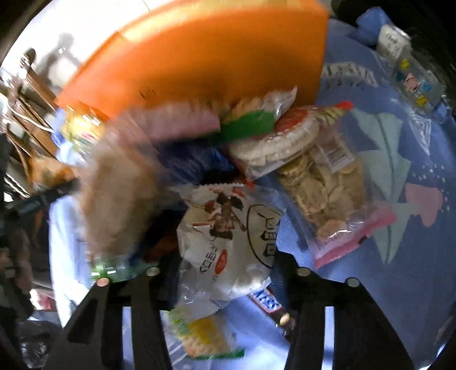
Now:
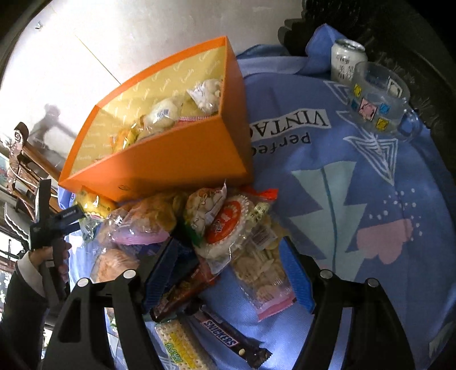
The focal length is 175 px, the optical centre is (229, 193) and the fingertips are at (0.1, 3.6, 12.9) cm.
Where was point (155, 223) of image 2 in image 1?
[197, 106]
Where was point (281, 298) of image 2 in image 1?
[347, 238]
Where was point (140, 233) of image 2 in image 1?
[172, 120]
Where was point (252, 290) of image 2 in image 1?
[314, 225]
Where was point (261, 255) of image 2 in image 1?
[332, 178]
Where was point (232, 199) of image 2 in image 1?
[295, 109]
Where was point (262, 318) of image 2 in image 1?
[318, 265]
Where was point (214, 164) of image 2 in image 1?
[288, 65]
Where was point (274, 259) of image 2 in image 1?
[346, 186]
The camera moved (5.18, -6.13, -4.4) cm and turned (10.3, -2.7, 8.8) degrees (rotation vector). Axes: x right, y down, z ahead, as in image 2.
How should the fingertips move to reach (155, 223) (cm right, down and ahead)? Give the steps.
Match in image 1: (197, 106)
Lens distortion: too large to triangulate
Estimated depth: about 15.8 cm
Right of the camera: about -7.2 cm
Down from the camera: about 3.0 cm
From the fingertips = (right, down, depth) - fingertips = (-7.2, 3.0, 15.8) - (0.1, 3.6, 12.9) = (-7.3, -0.6, 2.9) cm
If I closed now, would that point be between the fingertips? no
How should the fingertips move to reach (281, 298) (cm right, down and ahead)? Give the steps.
Match in image 1: (347, 238)
Lens distortion: too large to triangulate
Estimated depth: about 13.9 cm
Right of the camera: about 5.0 cm
Down from the camera: about 10.1 cm
From the fingertips = (right, down, depth) - fingertips = (5.0, 10.1, 13.9) - (0.1, 3.6, 12.9) = (4.9, 6.5, 1.0) cm
If I closed now, would that point be between the fingertips? no
